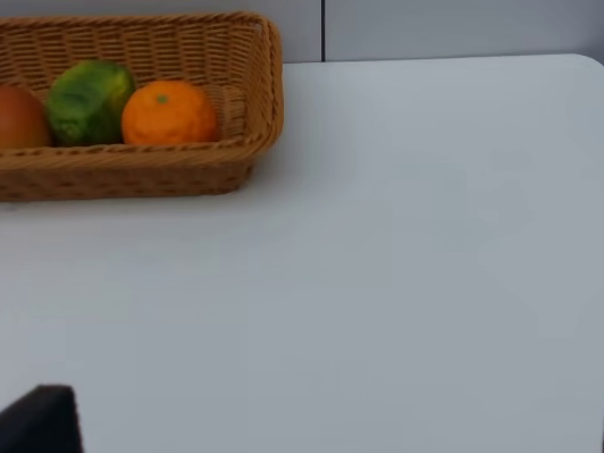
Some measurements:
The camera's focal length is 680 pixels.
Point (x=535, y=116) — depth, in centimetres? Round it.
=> roughly 60 centimetres
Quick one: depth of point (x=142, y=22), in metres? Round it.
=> roughly 0.63 metres
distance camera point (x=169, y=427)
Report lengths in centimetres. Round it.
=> roughly 40 centimetres
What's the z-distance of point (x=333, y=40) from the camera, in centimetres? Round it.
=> roughly 67 centimetres
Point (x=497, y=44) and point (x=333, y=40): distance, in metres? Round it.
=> roughly 0.16 metres
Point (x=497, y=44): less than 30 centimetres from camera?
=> no
